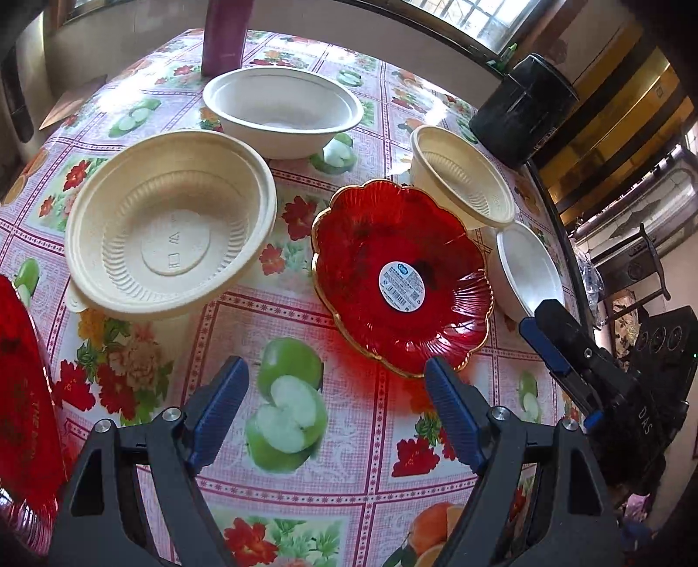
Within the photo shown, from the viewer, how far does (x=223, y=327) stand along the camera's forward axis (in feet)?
0.524

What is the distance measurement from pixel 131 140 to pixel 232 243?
0.604ft

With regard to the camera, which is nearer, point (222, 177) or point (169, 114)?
point (222, 177)

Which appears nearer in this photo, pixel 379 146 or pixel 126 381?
pixel 126 381

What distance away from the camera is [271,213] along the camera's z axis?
0.147 m

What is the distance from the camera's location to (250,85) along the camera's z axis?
21.8 centimetres

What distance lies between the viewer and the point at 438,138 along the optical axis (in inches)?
10.82

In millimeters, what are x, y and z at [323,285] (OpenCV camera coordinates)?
(-8, 0, 164)

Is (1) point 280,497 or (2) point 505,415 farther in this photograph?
(1) point 280,497

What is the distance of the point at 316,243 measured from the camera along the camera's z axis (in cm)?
17.3

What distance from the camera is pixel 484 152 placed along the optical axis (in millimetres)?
406

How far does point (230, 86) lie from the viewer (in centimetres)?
19.9

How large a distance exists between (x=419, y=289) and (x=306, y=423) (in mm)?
137

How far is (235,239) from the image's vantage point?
0.597 feet

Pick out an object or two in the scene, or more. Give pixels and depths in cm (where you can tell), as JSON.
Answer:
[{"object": "large cream ribbed bowl", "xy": [170, 223], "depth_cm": 17.2}, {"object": "bench", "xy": [306, 340], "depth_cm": 17.4}, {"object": "large red plate", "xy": [22, 415]}, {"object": "small white bowl", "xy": [528, 271], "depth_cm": 27.0}]

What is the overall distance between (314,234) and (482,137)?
46.9cm

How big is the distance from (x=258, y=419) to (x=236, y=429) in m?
0.015

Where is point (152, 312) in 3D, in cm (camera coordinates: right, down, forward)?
(-8.6, 1.2, 10.5)
